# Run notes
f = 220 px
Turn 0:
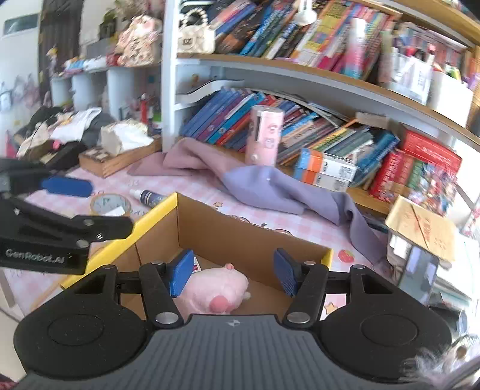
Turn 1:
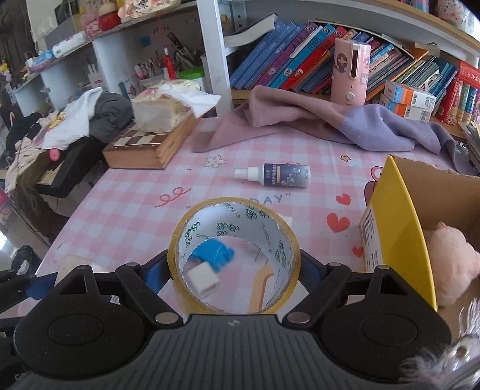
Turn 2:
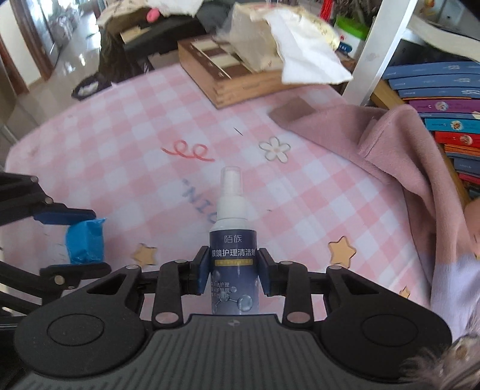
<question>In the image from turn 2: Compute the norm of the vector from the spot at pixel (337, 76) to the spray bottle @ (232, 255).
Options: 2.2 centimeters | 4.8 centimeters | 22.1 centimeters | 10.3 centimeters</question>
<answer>22.1 centimeters</answer>
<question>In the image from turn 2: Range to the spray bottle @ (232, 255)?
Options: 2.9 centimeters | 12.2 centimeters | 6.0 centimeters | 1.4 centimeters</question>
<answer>12.2 centimeters</answer>
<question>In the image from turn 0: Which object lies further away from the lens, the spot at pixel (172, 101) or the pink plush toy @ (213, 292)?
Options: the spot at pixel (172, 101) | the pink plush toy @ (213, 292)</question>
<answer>the spot at pixel (172, 101)</answer>
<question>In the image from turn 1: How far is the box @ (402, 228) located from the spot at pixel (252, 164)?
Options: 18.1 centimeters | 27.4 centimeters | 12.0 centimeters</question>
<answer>27.4 centimeters</answer>
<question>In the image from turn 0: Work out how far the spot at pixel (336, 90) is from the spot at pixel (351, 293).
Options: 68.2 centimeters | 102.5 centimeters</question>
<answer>68.2 centimeters</answer>
